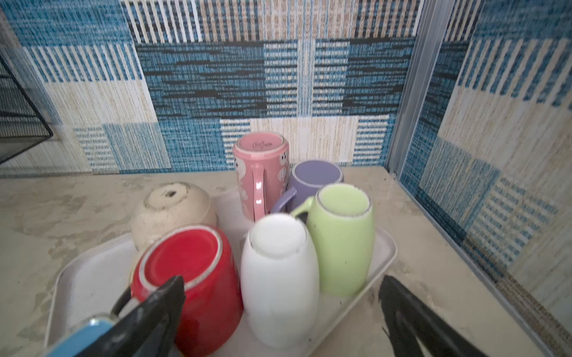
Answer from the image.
What is the current distance between the fingertips and the green mug at 340,225?
(A) 0.212 metres
(B) 0.737 metres
(C) 0.114 metres
(D) 0.395 metres
C
What is the current distance between the fingertips and the red mug at 191,253?
(A) 0.123 metres
(B) 0.253 metres
A
What is the current distance between the fingertips and the pink mug at 261,149?
(A) 0.213 metres
(B) 0.126 metres
(C) 0.358 metres
A
What is the current distance between the fingertips and the tray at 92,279?
(A) 0.195 metres
(B) 0.297 metres
B
What is the current distance between the fingertips and the purple mug at 314,174?
(A) 0.209 metres
(B) 0.441 metres
A
